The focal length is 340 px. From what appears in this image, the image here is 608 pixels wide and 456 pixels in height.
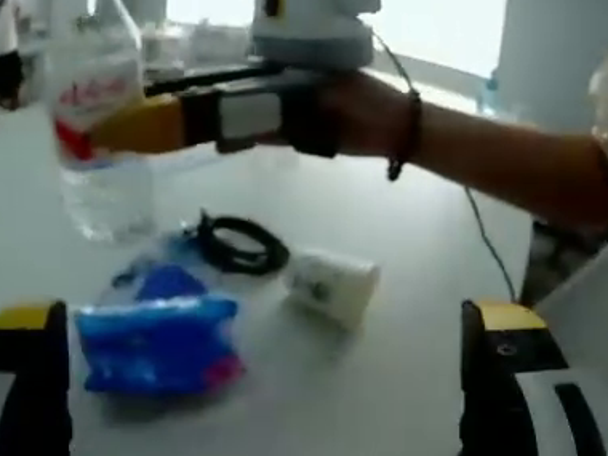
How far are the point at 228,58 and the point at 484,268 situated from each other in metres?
2.742

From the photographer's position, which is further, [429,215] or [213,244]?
[429,215]

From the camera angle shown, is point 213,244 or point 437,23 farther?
point 437,23

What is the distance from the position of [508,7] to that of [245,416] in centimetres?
248.2

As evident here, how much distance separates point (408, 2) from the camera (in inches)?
79.21

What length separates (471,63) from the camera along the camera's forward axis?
1946 millimetres

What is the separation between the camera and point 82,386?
0.720 ft

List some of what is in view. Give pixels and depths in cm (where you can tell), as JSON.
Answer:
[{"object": "white table", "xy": [376, 426], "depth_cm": 24.7}, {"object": "bottle", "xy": [98, 90], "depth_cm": 12.9}, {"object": "black cable coil", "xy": [242, 248]}, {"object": "blue packet", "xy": [160, 343], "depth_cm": 23.9}]

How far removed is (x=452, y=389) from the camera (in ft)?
0.918

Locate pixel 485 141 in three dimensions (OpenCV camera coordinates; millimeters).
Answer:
(144, -60, 232)

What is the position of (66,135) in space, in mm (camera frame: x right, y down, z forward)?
(-116, -41, 132)

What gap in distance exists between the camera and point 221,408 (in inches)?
9.56

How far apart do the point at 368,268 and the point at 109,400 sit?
0.256 metres

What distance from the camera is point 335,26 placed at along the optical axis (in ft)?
0.579

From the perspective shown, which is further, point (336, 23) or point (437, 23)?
point (437, 23)

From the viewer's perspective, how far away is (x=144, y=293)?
31.3 centimetres

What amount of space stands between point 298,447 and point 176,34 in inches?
139.89

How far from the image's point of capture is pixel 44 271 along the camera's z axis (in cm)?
30.4
